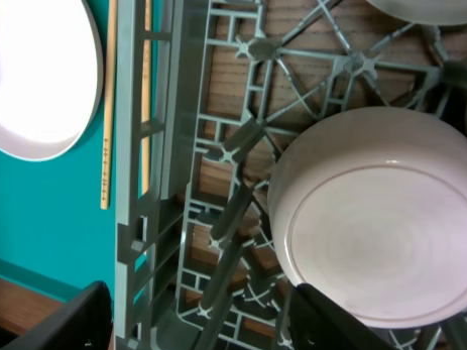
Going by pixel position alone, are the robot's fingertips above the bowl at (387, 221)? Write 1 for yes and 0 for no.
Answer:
0.
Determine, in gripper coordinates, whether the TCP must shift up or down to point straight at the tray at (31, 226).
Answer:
Down.
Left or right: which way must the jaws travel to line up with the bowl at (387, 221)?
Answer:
Right.
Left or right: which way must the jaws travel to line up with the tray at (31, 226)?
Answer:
Left.
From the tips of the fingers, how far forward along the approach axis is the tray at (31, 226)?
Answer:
~25 cm.
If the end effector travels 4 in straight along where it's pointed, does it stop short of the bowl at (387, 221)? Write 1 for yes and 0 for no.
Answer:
0
